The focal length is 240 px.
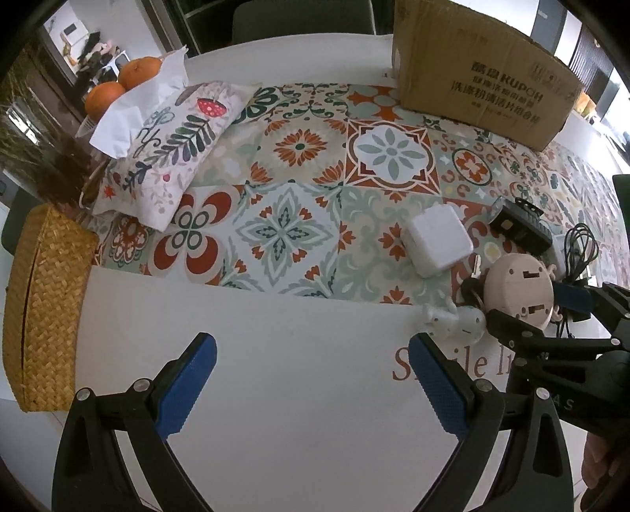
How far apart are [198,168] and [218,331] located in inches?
7.05

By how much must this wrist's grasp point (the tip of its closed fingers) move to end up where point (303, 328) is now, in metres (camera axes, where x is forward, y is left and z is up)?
(0.040, 0.006, -0.009)

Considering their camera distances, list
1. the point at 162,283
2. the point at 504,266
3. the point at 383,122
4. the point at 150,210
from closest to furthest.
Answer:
the point at 504,266 → the point at 150,210 → the point at 162,283 → the point at 383,122

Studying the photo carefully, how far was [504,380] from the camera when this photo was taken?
0.449ft

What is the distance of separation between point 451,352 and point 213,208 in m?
0.240

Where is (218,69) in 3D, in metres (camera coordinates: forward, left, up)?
(0.334, 0.187, 0.397)

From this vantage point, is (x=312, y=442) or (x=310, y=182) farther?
(x=310, y=182)

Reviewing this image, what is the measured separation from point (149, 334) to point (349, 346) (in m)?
0.178

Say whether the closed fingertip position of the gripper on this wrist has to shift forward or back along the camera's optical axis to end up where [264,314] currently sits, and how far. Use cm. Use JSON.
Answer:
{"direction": "forward", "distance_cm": 4.6}

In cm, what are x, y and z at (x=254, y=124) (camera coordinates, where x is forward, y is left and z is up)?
(24.7, 6.9, 17.1)

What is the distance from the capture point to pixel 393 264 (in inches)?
7.02

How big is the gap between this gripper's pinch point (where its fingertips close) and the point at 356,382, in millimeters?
61

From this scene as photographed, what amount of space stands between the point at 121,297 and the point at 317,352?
209 millimetres

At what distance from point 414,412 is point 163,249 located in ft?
0.858

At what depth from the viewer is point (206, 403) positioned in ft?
0.522

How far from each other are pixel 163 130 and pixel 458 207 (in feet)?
0.959

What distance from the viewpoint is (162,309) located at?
18.7 cm

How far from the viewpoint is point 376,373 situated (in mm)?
155

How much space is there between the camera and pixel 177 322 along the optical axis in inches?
7.17

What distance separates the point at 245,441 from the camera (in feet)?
0.483

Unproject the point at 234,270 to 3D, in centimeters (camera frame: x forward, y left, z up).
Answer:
(19.1, 6.3, -0.2)

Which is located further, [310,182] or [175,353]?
[310,182]

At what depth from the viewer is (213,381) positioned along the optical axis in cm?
16.4

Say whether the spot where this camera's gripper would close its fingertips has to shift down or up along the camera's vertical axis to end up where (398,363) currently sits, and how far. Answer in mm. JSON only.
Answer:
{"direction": "down", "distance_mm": 33}

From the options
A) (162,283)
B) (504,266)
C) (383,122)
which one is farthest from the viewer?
(383,122)

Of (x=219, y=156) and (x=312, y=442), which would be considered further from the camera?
(x=219, y=156)

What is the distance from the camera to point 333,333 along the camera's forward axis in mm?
168
